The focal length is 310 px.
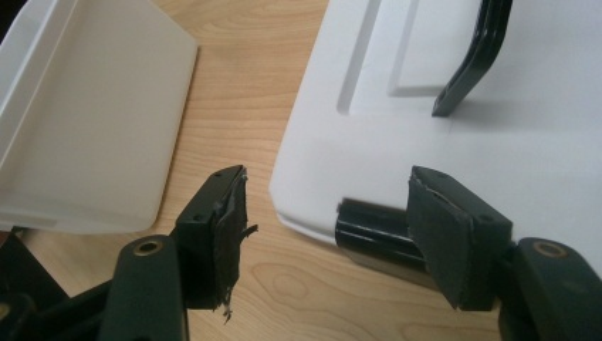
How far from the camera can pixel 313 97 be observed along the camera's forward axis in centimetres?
18.5

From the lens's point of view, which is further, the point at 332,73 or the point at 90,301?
the point at 332,73

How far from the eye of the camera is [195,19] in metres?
0.379

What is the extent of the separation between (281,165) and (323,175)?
29 millimetres

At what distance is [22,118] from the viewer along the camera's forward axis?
197 millimetres

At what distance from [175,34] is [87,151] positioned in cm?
15.3

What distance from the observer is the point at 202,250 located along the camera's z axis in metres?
0.070

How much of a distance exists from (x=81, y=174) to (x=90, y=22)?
119 mm

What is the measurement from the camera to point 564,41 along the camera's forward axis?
0.394 feet

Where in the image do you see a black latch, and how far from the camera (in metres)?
(375, 239), 0.136 metres

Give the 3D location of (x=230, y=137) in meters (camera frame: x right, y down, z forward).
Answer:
(-0.059, -0.028, 0.263)

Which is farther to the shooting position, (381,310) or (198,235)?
(381,310)

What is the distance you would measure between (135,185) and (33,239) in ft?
1.000

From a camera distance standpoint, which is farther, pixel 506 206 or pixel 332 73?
pixel 332 73

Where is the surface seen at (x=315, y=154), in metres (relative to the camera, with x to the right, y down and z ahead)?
(0.008, -0.009, 0.169)

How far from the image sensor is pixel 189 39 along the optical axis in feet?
1.083

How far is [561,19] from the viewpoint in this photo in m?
0.124

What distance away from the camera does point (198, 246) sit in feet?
0.230
